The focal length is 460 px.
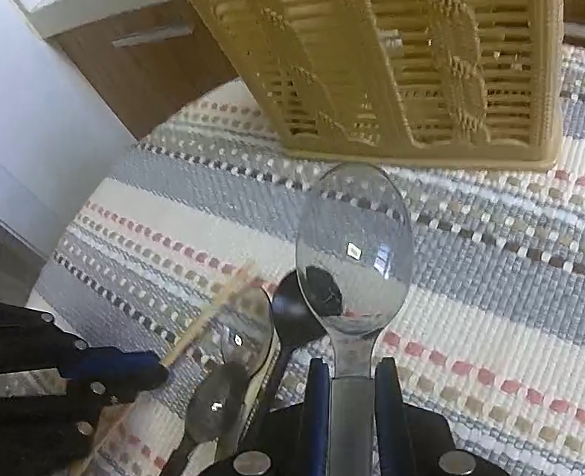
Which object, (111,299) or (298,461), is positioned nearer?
(298,461)

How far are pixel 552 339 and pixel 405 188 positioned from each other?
0.409ft

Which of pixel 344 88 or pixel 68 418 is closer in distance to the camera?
pixel 68 418

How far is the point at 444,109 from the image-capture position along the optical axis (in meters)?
0.226

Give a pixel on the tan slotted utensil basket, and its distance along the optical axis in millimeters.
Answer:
[393,56], 206 millimeters

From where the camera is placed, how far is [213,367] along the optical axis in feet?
0.856

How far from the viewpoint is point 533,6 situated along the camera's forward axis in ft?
0.503

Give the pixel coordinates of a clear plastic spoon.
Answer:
(353,258)

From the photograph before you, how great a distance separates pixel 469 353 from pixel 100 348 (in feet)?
0.659

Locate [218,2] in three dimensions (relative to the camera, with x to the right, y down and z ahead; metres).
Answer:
(-0.041, -0.121, 0.214)

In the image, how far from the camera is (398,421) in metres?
0.090

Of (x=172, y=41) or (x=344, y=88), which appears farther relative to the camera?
(x=172, y=41)

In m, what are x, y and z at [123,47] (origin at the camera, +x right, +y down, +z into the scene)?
(-0.232, -0.255, 0.549)

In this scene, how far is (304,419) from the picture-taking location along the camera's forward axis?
9.4 centimetres

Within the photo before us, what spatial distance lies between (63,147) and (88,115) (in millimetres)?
68

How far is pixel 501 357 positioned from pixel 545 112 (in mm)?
127

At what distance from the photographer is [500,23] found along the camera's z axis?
168mm

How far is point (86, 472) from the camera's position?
26.0 centimetres

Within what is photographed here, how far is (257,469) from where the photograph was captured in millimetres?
75
